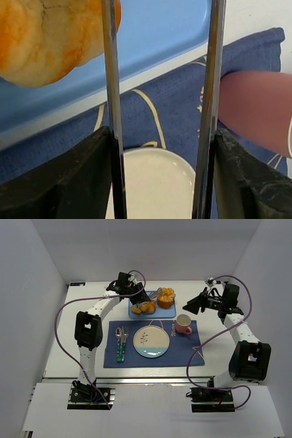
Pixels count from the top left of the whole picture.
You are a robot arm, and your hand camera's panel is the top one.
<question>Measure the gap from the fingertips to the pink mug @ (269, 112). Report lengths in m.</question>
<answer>0.196</answer>
